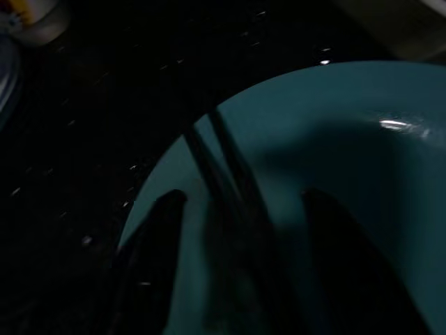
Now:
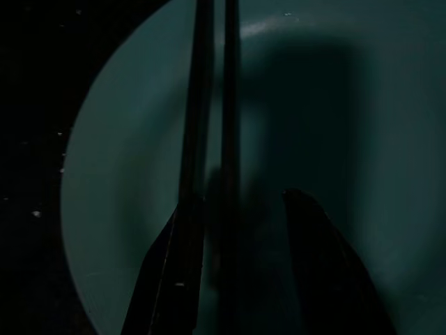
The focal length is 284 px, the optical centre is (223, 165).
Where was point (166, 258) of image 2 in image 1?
on the gripper
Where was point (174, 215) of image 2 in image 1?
on the gripper
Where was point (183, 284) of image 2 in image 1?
on the gripper
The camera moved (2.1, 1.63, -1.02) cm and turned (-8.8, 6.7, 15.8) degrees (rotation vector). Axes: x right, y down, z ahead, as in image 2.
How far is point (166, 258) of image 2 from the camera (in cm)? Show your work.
In image 1: it moves with the camera, so can't triangulate
Estimated depth ~ 7.3 cm
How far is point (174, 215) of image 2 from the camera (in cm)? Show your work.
In image 1: it moves with the camera, so can't triangulate
Estimated depth ~ 9.0 cm
